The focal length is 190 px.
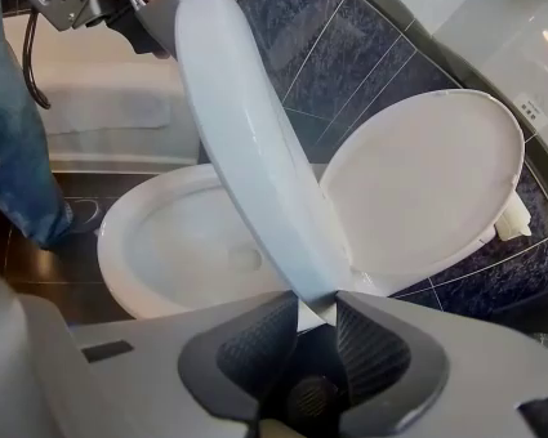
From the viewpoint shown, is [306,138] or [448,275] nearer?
[448,275]

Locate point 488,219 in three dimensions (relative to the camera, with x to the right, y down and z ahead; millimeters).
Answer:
(343, 13, 201)

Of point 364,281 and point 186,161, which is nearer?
point 364,281

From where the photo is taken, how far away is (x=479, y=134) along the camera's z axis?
0.21m

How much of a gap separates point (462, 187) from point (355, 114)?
0.56 m

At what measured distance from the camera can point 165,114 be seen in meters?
0.56

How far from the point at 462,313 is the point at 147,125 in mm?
1152

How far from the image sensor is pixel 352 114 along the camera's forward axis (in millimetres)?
661

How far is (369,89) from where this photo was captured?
0.55 meters

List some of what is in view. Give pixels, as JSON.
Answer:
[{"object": "bowl", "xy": [176, 232]}]

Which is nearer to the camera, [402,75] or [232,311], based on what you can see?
[232,311]

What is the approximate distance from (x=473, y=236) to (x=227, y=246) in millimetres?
576

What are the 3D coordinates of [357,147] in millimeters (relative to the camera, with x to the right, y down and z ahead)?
(199, -173, 419)

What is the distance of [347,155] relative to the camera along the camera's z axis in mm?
442

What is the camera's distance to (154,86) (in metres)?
0.49

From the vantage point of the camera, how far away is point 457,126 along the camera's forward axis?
0.781 ft

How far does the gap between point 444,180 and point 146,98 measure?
0.81m

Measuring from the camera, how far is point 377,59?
1.447 feet
